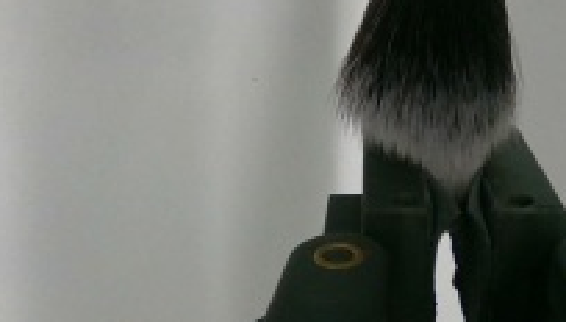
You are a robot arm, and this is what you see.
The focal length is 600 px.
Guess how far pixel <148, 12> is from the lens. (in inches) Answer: 7 inches
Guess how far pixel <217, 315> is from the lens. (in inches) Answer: 7 inches
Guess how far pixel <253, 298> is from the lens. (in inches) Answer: 7 inches
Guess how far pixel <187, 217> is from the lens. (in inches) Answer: 7 inches
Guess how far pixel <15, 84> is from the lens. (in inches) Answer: 8 inches
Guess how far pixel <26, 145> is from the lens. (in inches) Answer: 8 inches
